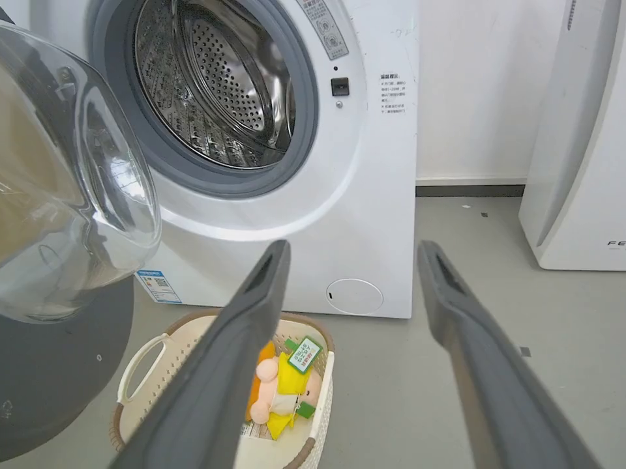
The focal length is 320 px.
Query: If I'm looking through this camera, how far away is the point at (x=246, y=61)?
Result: Around 0.782m.
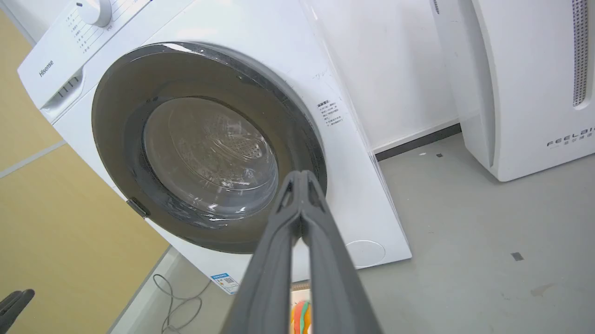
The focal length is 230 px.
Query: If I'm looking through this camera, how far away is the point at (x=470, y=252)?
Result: Around 0.550m.
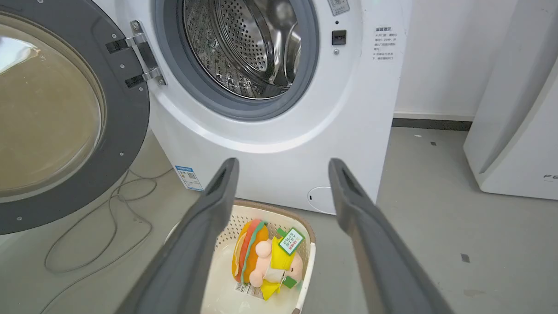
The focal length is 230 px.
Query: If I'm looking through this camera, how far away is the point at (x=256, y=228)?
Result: Around 0.519m.
